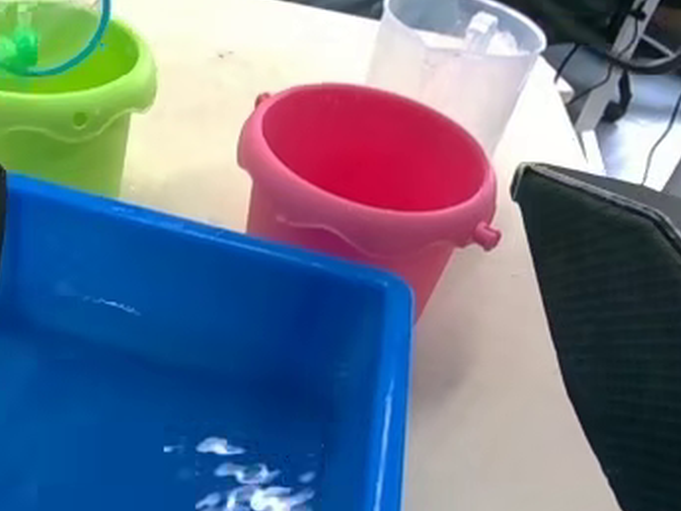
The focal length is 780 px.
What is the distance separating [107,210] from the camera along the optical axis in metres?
0.30

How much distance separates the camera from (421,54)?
479 millimetres

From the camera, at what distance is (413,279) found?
34.8cm

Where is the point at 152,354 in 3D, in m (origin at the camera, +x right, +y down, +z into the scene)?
(-0.080, 0.042, 0.327)

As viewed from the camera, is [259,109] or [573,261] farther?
[259,109]

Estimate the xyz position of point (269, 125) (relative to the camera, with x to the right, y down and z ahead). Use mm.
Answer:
(-33, -61, 359)

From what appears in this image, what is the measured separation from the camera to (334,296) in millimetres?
309

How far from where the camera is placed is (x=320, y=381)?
32.6 centimetres

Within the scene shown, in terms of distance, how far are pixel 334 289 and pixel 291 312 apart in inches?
0.81

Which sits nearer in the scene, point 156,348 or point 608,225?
point 608,225

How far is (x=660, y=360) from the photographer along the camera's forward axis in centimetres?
7.6

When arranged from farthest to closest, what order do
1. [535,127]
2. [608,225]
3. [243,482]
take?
[535,127]
[243,482]
[608,225]

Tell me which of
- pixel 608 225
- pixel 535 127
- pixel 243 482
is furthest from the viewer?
pixel 535 127

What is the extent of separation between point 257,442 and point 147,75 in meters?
0.18

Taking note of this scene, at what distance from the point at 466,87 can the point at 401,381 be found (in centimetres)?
26.7

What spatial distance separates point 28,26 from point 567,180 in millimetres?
317

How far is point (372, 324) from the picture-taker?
304 mm

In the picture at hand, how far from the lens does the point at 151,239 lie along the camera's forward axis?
1.009 ft

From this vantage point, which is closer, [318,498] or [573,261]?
[573,261]

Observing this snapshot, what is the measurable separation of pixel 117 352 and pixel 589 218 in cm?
27.2

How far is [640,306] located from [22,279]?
29.1 centimetres

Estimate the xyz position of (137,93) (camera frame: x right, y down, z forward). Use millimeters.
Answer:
(-96, -77, 357)

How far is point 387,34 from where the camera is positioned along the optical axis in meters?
0.49
